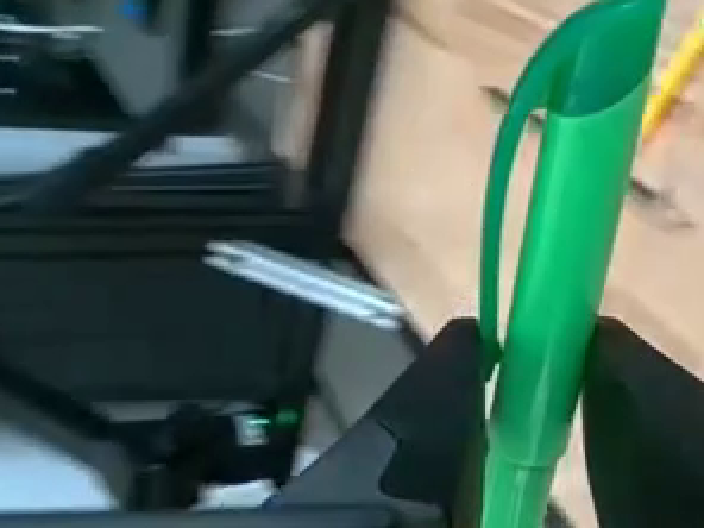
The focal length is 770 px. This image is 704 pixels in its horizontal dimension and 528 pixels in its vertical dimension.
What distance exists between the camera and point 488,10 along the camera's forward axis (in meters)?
0.457

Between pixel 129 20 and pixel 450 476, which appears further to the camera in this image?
pixel 129 20

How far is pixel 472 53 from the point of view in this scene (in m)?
0.476

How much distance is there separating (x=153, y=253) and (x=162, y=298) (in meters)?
0.087

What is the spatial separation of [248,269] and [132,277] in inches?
3.39

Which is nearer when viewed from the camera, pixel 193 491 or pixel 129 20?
pixel 193 491

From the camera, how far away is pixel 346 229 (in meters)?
0.654

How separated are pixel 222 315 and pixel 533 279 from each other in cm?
64.9

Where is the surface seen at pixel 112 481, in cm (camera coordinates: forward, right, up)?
(73.9, -20.9, -19.3)

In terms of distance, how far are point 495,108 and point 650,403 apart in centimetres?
39.7

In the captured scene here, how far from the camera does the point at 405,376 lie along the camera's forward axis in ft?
0.279

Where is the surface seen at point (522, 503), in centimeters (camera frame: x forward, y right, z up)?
(11.0, 2.5, -3.4)

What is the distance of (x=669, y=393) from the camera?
0.253 ft

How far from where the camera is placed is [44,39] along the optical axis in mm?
3021

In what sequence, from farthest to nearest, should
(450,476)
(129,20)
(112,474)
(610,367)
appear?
1. (129,20)
2. (112,474)
3. (610,367)
4. (450,476)

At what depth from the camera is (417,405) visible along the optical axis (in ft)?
0.255

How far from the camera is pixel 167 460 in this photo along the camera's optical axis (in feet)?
2.392

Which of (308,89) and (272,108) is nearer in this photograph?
(308,89)

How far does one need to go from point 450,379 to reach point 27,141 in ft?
10.381

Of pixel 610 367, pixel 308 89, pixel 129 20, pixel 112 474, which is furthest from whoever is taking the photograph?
pixel 129 20

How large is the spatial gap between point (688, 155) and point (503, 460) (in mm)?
258

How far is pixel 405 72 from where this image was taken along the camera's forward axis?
1.818 feet

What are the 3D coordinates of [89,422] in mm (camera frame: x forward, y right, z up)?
(760, -237, -144)
